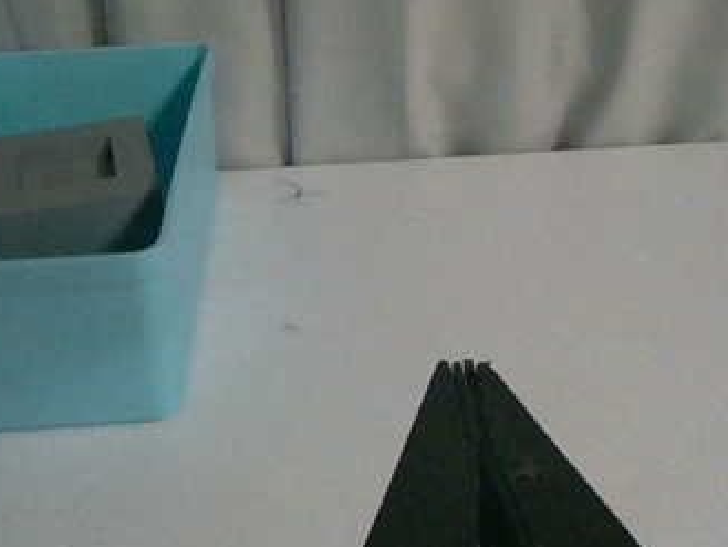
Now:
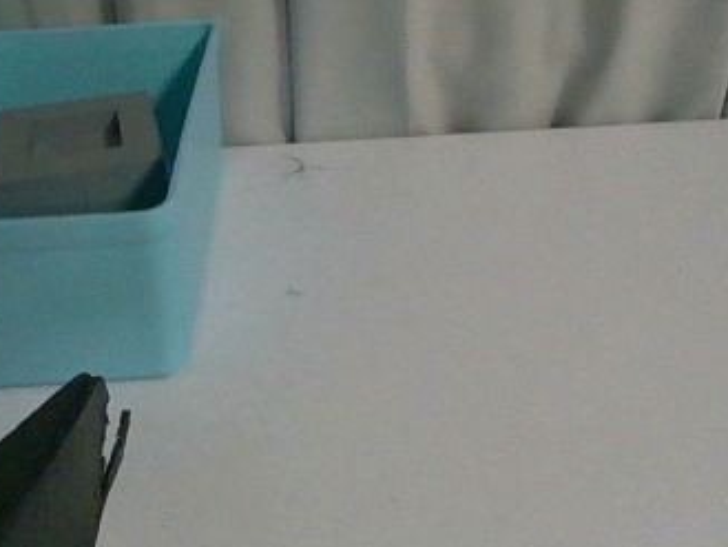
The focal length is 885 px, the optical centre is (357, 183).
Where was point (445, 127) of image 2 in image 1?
[447, 150]
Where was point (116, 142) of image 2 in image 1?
[108, 173]
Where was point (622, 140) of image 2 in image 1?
[629, 163]
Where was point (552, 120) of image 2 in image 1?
[555, 142]
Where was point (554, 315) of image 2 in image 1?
[562, 351]
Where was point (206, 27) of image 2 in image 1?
[201, 49]
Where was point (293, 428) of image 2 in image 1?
[292, 476]
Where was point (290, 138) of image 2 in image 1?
[287, 161]
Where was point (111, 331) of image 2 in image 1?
[101, 374]
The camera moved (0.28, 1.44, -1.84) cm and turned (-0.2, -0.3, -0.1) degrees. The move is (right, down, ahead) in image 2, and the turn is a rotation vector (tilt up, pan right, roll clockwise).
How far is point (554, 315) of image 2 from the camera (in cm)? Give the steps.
Match in image 1: (562, 351)
Lens distortion: small
With the camera's turn undone = (562, 351) rotated by (0.2, 0.3, 0.1) degrees = (566, 348)
Shift in y = 348 - 315 = 33 px
Pixels from centre = 348 - 183 = 165 px
Depth = (focal length * move down - pixels from centre * move ahead) / shift = (885 * 1.44 - 165 * (-1.84)) / 33 = (1274.4 - (-303.6)) / 33 = 1578 / 33 = 47.8 cm
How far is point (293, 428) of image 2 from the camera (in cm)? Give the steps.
Match in image 1: (292, 476)
Lens distortion: small
With the camera's turn undone = (292, 476) rotated by (0.2, 0.3, 0.1) degrees = (296, 472)
Shift in y = 472 - 428 = 44 px
Pixels from centre = 472 - 183 = 289 px
Depth = (focal length * move down - pixels from centre * move ahead) / shift = (885 * 1.44 - 289 * (-1.84)) / 44 = (1274.4 - (-531.76)) / 44 = 1806.16 / 44 = 41.0 cm
